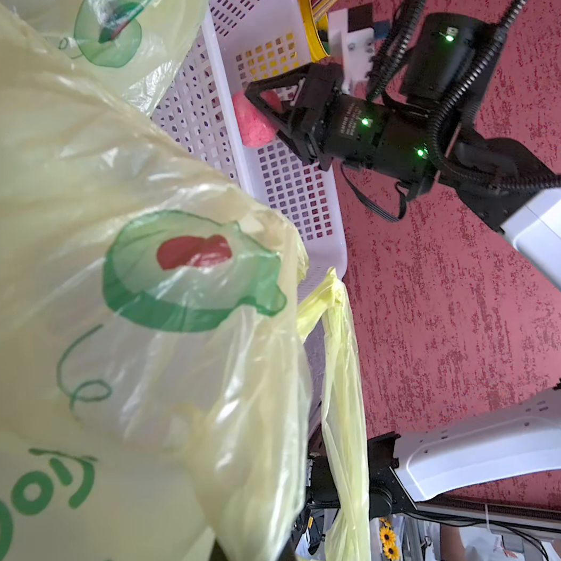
Prompt: To get my fingers lined up with the bag at (126, 29), which way and how far do I move sideways?
Response: My estimate is 5.3 cm to the left.

Prompt: If the gripper moves 6 cm in the direction it points, is it still short of the bag at (126, 29), or not? Answer yes or no.
Response: Yes.

Prompt: Give the up/down error between the gripper's forward axis and the bag at (126, 29), measured in the wrist camera view.
Response: Jog 11.2 cm up.

